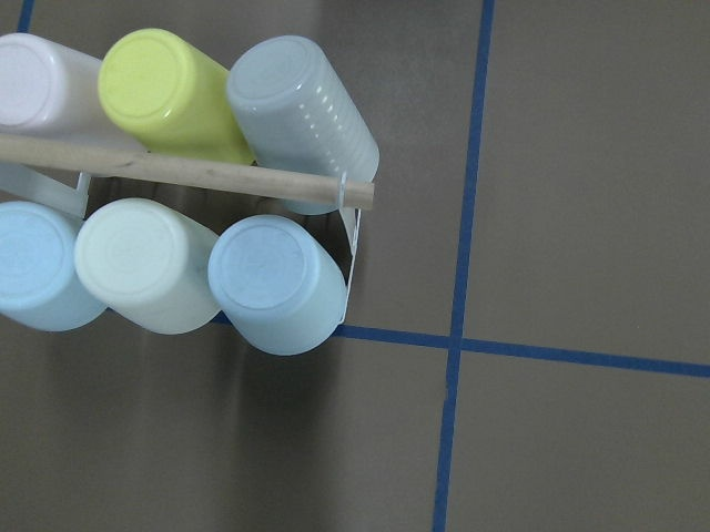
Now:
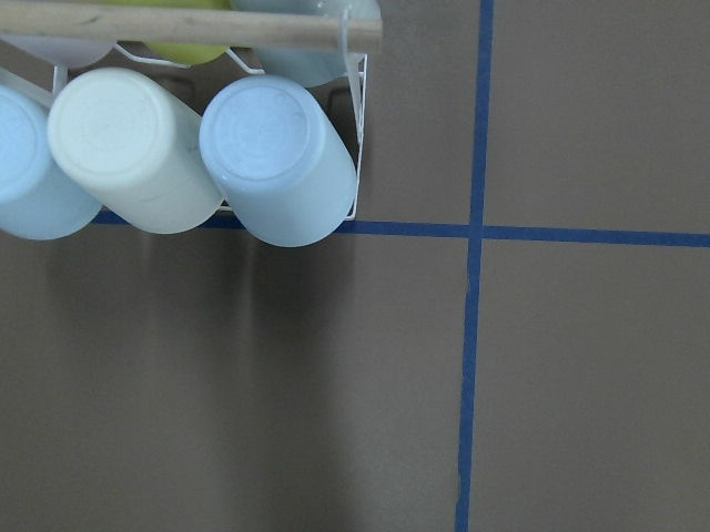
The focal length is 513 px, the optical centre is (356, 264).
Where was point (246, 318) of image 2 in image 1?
[233, 412]
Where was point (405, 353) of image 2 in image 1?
[383, 456]
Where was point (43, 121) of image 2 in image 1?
[72, 240]
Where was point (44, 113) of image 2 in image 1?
[72, 230]
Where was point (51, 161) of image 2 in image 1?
[74, 274]
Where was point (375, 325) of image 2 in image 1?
[356, 427]
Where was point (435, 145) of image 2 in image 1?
[421, 261]
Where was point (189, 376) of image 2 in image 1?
[172, 466]
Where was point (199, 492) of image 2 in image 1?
out of view
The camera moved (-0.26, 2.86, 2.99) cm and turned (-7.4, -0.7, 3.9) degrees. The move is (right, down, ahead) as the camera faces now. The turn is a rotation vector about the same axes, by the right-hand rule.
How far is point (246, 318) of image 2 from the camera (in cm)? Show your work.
Match in image 1: (233, 412)
Lens distortion: small
With the camera's turn undone = (233, 412) rotated by (7.4, 0.7, -3.9) degrees = (251, 350)
Disparity in y = 350 - 318 = 32 px
Pixels from centre = 350 - 264 = 86 px
Depth = (focal length · move down - pixels from centre · move ahead) / disparity = (513 · 2.86 - 86 · 2.99) / 32 = (1467.18 - 257.14) / 32 = 1210.04 / 32 = 37.8 cm
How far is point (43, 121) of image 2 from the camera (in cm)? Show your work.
Match in image 1: (72, 240)
Lens distortion: small
With the camera's turn undone = (72, 240) rotated by (7.4, 0.7, -3.9) degrees = (74, 193)
Disparity in y = 193 - 121 = 72 px
Pixels from centre = 193 - 264 = -71 px
Depth = (focal length · move down - pixels from centre · move ahead) / disparity = (513 · 2.86 - (-71) · 2.99) / 72 = (1467.18 - (-212.29)) / 72 = 1679.47 / 72 = 23.3 cm
